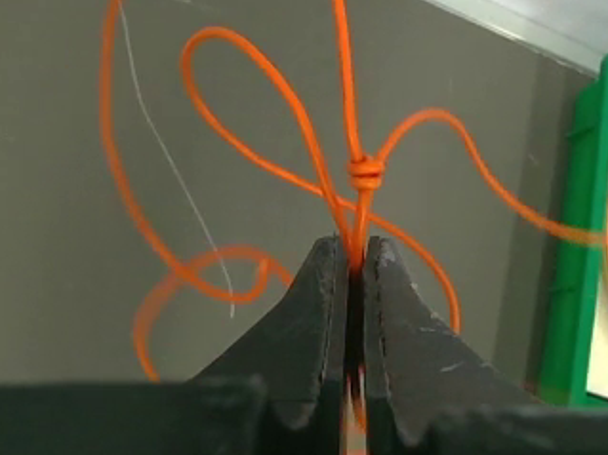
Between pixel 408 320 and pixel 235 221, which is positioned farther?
pixel 235 221

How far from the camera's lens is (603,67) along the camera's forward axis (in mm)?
534

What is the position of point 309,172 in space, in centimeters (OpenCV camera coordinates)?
(0.4, -3.9, 51.7)

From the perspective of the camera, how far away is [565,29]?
0.600 metres

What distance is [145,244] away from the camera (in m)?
0.480

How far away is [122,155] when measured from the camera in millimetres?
485

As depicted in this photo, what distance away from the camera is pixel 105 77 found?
1.608 feet

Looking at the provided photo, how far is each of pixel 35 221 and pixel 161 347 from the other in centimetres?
10.8

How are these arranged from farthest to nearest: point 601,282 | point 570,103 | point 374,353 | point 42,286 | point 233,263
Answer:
point 570,103, point 601,282, point 233,263, point 42,286, point 374,353

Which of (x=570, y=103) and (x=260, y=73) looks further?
(x=570, y=103)

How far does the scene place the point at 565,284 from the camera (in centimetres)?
52.9

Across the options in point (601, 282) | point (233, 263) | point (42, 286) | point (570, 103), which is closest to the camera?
point (42, 286)

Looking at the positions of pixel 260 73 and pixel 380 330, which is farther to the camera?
pixel 260 73

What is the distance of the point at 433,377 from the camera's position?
3.14 inches

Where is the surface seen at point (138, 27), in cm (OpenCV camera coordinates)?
(-11.2, -13.6, 50.1)

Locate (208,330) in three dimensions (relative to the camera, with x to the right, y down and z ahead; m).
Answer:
(-0.059, 0.064, 0.482)

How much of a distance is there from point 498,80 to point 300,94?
164 millimetres

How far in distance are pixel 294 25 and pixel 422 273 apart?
200 mm

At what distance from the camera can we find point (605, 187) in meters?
0.510

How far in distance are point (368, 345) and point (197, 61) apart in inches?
17.42

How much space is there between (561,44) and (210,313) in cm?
36.1

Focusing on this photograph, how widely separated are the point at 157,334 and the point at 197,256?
54mm

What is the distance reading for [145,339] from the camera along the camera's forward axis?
47.0 cm
